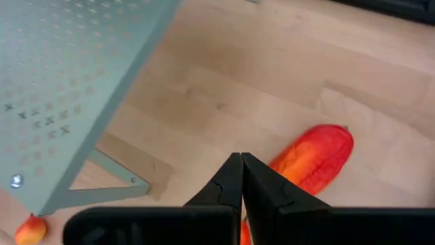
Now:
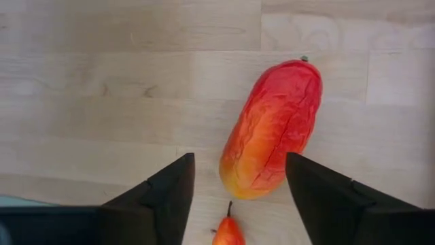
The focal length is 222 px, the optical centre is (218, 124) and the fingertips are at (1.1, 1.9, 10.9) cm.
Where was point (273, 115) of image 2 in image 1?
[314, 155]
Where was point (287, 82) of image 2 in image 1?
[330, 138]
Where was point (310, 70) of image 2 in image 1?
[349, 136]
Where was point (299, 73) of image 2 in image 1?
[340, 135]
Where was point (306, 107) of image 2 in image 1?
[338, 158]
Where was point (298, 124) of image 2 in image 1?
[329, 168]
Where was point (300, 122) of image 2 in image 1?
[330, 166]
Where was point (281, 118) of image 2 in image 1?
[319, 159]
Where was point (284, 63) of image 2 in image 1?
[332, 124]
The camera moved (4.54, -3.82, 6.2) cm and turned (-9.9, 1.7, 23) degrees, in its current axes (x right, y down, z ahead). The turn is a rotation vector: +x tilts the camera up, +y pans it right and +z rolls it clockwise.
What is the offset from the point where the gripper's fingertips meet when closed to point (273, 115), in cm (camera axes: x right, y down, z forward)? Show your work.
Same point in image 1: (314, 155)
Lens distortion: small
Without the rotation = (314, 155) rotated by (9.9, -1.7, -23) degrees = (304, 79)
Shift in y = 79 - 115 = -36 px
Pixels from centre = 79 - 124 = -45 px
Depth = (focal length * move down - pixels from centre * move ahead) / shift = (222 * (-3.82) - (-45) * 6.2) / (-36) = (-848.04 - (-279)) / (-36) = -569.04 / (-36) = 15.8 cm
Right of the camera = (x - centre x) * depth / focal length = (273 - 218) * 15.8 / 222 = 3.9 cm
Down from the camera = (y - centre y) * depth / focal length = (115 - 124) * 15.8 / 222 = -0.6 cm
Offset = (right, down, depth) - fingertips = (3.9, -0.6, 15.8) - (1.1, 1.9, 10.9) = (2.8, -2.5, 4.9) cm
Would the fingertips close on that exact spot? no
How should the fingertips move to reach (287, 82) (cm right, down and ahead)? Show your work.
Same point in image 1: (330, 138)
Lens distortion: small
Without the rotation = (330, 138) rotated by (9.9, -1.7, -23) degrees = (313, 57)
Shift in x = 313 - 287 = 26 px
Pixels from centre = 313 - 218 = 95 px
Depth = (focal length * move right - pixels from centre * move ahead) / shift = (222 * 4.54 - 95 * 6.2) / 26 = (1007.88 - 589) / 26 = 418.88 / 26 = 16.1 cm
Right of the camera = (x - centre x) * depth / focal length = (287 - 218) * 16.1 / 222 = 5.0 cm
Down from the camera = (y - centre y) * depth / focal length = (82 - 124) * 16.1 / 222 = -3.0 cm
Offset = (right, down, depth) - fingertips = (5.0, -3.0, 16.1) - (1.1, 1.9, 10.9) = (3.9, -4.9, 5.2) cm
Would the fingertips close on that exact spot? no
